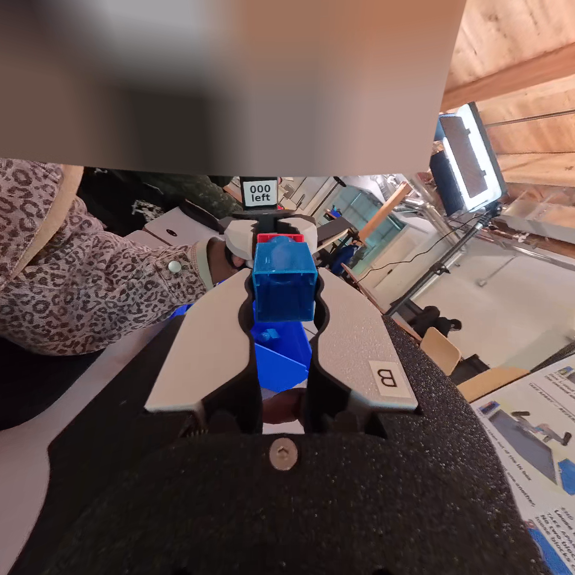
[request] Range to pixel (24,308)? Tell me briefly.
[reply] Depth: 0.245 m.
[request] Answer this for the image: pixel (106,253) closer to the camera than pixel (505,326)?
[reply] yes
[request] Camera-to-pixel (128,393) range? Answer in a sentence.
[reply] The camera is 0.065 m from pixel (128,393).
[request] Length of the straight line joining pixel (106,253) and pixel (24,308)? Tell me briefly.
[reply] Looks like 0.092 m.
[request] I want to know how far pixel (493,375) is from pixel (505,326). Tell me briefly.
[reply] About 4.983 m, straight-line.
[request] which one is more distant pixel (452,339) or pixel (493,375)
Answer in a sentence.
[reply] Pixel (452,339) sits farther back.
[request] I want to know how far pixel (56,328) is from the camera. Tell me briefly.
[reply] Close to 0.265 m.
